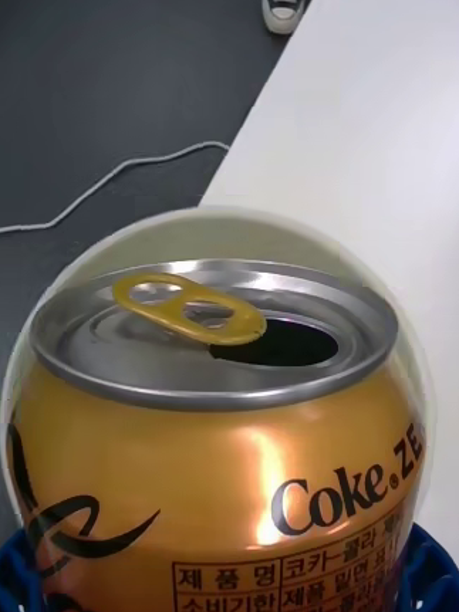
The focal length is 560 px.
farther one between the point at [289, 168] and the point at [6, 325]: The point at [6, 325]
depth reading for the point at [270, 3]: 146 cm
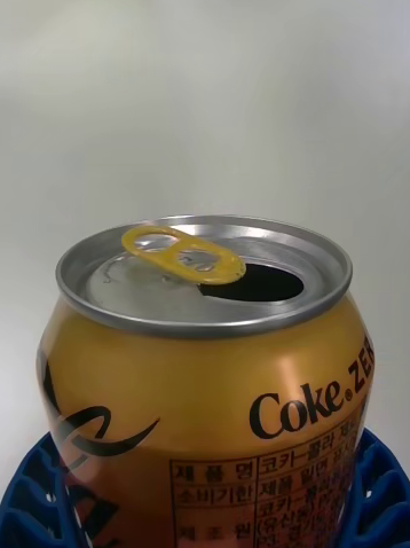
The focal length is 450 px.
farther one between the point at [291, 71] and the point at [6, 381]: The point at [291, 71]
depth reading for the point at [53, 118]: 40 cm
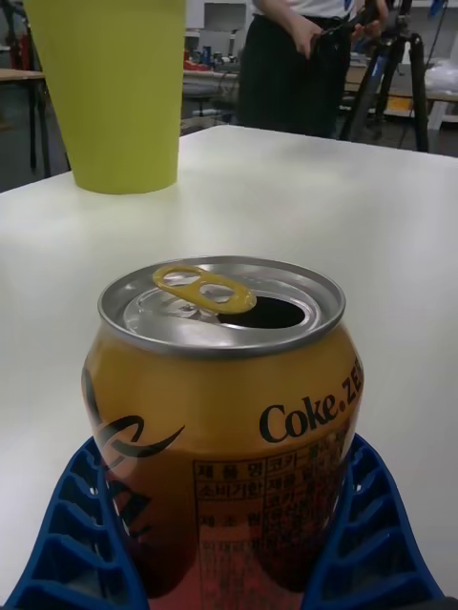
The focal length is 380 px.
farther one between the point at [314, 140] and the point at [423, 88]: The point at [423, 88]
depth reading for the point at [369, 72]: 129 cm
